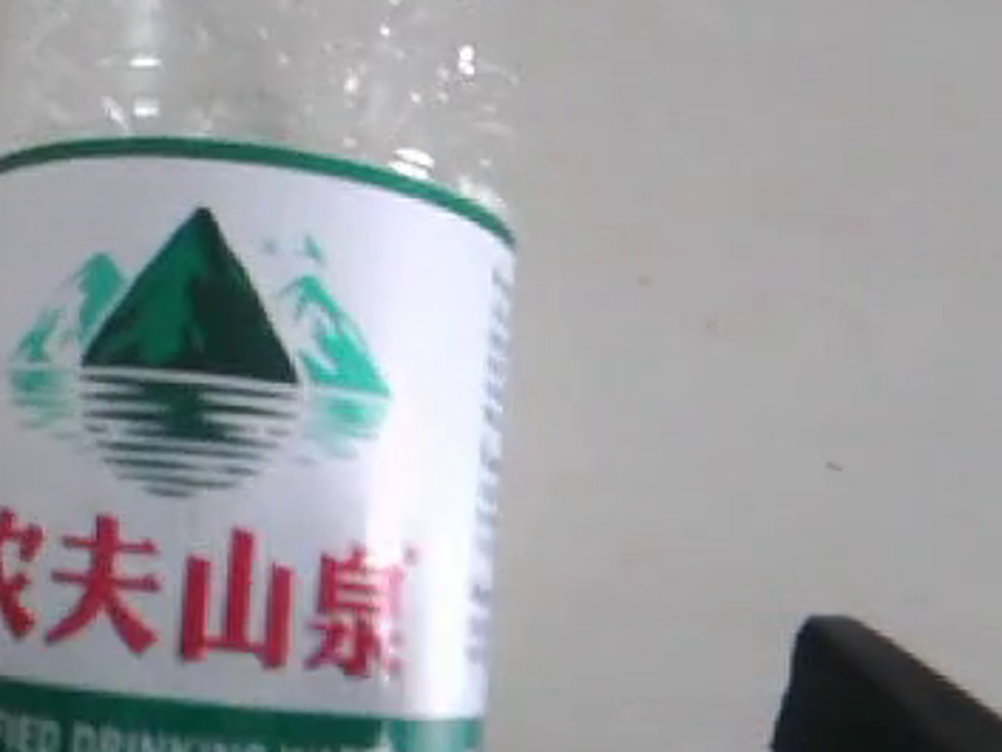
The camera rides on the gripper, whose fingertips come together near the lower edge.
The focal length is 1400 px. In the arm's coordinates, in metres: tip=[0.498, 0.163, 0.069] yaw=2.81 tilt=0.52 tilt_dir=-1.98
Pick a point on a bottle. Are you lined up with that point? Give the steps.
Bottle: at (205, 631)
Going straight down, the gripper lands at: (327, 707)
Gap right in the image ≈ -0.011 m
Gap up in the image ≈ 0.007 m
Image right, in the arm's axes = (cos(yaw), sin(yaw)) = (cos(2.81), sin(2.81)) = (-0.946, 0.326)
Image up, in the arm's axes = (-sin(yaw), cos(yaw)) = (-0.326, -0.946)
Move = gap right · image right + gap up · image up = -0.011 · (-0.946, 0.326) + 0.007 · (-0.326, -0.946) = (0.008, -0.010) m
Goal = tip + move = (0.498, 0.163) + (0.008, -0.010) = (0.506, 0.153) m
Length of the move = √(0.008² + (-0.010)²) = 0.013 m
Lined up (within 0.02 m)? 0.013 < 0.02, so yes
